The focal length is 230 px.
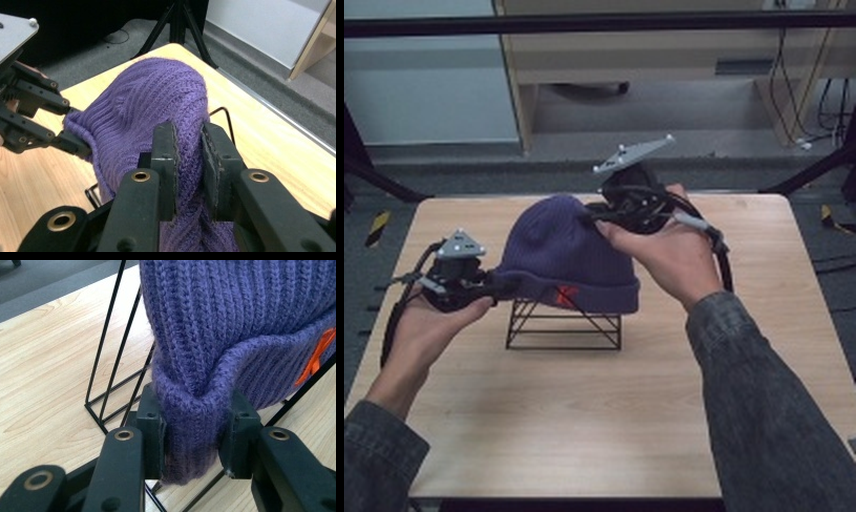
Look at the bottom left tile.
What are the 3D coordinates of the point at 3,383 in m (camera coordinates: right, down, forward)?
(-0.209, -0.003, 0.285)

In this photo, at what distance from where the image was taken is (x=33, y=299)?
50.31 inches

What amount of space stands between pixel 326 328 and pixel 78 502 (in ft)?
0.338

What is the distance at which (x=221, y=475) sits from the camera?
230mm

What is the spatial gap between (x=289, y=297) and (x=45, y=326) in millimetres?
355

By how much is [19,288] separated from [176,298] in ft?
5.399

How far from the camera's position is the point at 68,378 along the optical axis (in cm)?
29.1

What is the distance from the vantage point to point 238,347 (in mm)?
76

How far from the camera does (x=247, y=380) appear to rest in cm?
9.3

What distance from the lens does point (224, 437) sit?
0.082 m

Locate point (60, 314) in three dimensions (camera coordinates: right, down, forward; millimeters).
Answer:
(-171, -114, 359)

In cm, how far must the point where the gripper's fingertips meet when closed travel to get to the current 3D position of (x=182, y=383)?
4.0

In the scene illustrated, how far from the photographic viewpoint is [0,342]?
0.323 meters

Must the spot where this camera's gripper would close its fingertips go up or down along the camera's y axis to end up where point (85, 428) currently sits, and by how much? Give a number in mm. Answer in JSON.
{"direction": "down", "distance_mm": 40}

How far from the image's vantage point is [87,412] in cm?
26.5

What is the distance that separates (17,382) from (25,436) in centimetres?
7.9

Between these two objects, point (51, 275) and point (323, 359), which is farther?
point (51, 275)

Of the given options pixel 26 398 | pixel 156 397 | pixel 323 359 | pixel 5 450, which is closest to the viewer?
pixel 156 397

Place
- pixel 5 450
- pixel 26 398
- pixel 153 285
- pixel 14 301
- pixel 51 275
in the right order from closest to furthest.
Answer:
1. pixel 153 285
2. pixel 5 450
3. pixel 26 398
4. pixel 14 301
5. pixel 51 275

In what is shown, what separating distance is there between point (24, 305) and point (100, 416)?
51.87 inches

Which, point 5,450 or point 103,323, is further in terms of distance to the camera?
point 103,323

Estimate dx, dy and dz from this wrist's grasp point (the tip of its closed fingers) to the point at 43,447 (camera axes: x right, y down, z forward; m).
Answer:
(-0.141, 0.058, 0.128)

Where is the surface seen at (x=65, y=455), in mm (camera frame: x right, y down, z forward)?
(-108, 73, 238)

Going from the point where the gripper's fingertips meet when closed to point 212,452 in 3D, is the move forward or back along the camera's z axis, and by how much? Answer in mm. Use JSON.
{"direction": "back", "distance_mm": 26}

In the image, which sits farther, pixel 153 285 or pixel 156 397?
pixel 156 397

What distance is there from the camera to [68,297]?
38.3 cm

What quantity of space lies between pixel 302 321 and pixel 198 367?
1.68 inches
